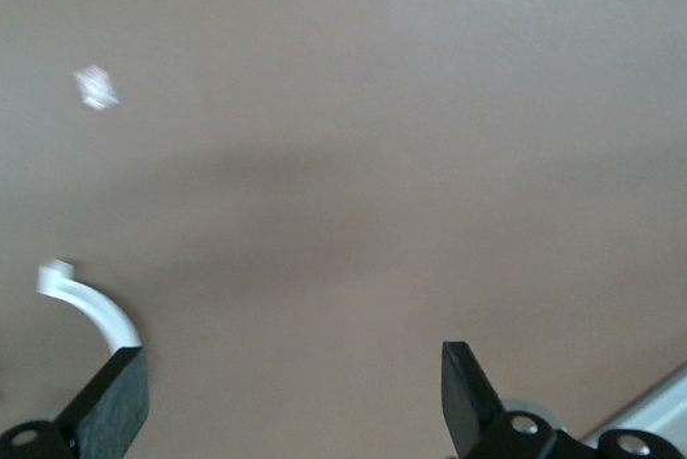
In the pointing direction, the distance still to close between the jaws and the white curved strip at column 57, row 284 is 29.3 centimetres.
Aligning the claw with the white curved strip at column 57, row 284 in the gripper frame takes 24.1 centimetres left and 7.4 centimetres down.
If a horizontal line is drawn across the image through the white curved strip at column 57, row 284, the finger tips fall below it.
